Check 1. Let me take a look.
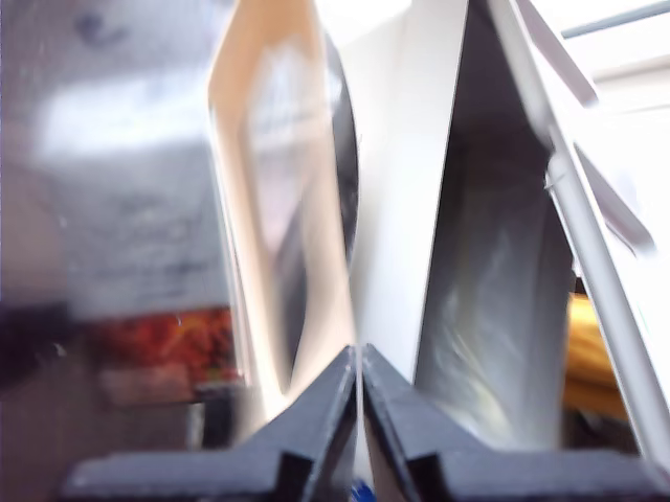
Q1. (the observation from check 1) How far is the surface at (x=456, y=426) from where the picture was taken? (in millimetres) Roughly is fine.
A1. 87

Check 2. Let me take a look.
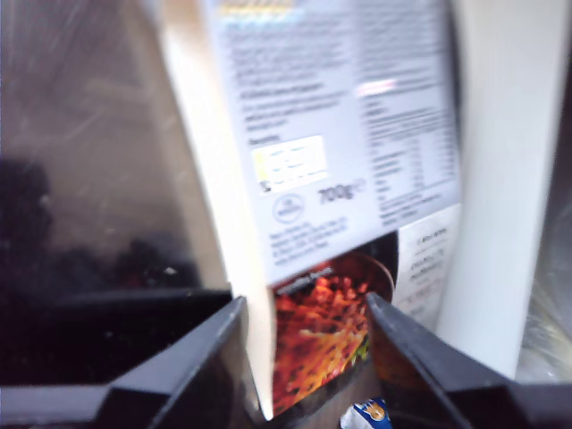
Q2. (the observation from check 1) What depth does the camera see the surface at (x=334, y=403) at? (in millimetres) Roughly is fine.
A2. 97

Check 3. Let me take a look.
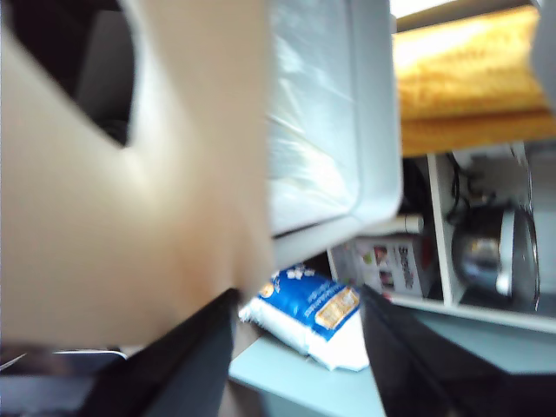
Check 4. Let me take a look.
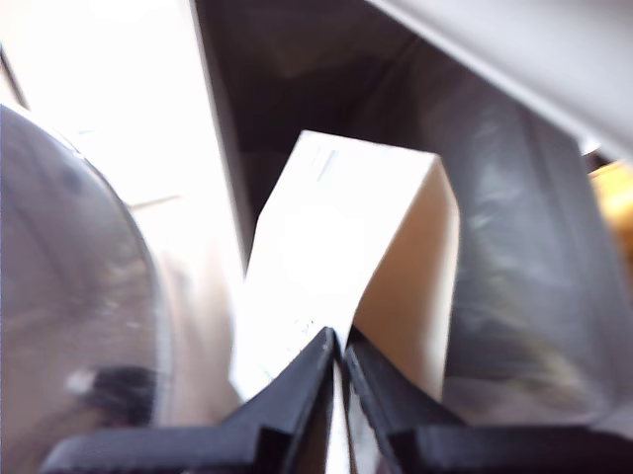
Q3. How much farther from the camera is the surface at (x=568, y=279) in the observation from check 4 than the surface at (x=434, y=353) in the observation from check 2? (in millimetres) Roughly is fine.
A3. 212

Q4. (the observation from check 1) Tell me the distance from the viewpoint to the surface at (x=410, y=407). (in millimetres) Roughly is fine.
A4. 94

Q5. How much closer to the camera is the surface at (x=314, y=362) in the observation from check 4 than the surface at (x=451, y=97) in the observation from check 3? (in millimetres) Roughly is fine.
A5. 380

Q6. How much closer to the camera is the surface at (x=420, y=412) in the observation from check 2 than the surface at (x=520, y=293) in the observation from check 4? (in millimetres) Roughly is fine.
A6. 234

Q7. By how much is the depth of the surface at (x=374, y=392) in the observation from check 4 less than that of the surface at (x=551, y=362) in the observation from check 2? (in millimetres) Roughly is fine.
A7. 267

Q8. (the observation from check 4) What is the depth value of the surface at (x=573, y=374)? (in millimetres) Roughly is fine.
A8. 295

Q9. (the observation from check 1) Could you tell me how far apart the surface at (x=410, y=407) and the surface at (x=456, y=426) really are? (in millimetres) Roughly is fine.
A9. 10

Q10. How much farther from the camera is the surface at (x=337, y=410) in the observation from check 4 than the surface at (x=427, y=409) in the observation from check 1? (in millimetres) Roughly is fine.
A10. 23

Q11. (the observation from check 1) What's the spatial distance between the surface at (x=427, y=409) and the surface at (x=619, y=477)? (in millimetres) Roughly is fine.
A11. 43

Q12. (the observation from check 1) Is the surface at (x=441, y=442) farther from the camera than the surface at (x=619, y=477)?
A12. Yes

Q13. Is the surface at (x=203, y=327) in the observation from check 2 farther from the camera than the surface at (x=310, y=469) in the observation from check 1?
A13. Yes

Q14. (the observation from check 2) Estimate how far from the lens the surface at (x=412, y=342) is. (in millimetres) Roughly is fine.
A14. 96

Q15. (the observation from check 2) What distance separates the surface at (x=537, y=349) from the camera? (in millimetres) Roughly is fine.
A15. 370

